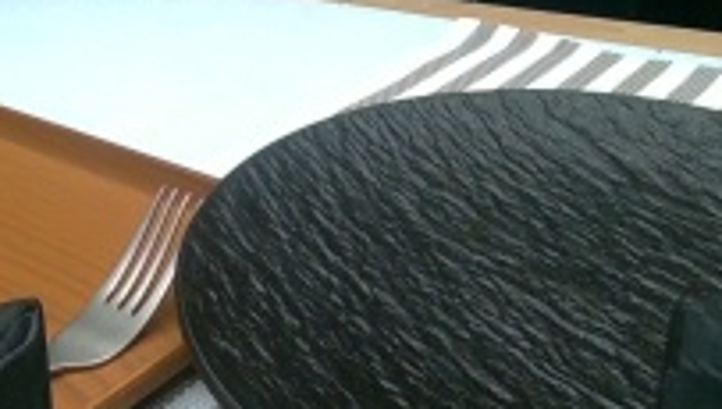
The plate at (x=631, y=293) — depth? Give it in cm. Number only.
21.4

Depth comparison between the surface at (x=328, y=261) and the surface at (x=247, y=346): which is farther?
surface at (x=328, y=261)

Quick one: depth of the surface at (x=80, y=392)? Give it in cm. Number only.
19.5

nearer the camera? the surface at (x=489, y=97) or the surface at (x=296, y=55)
surface at (x=489, y=97)

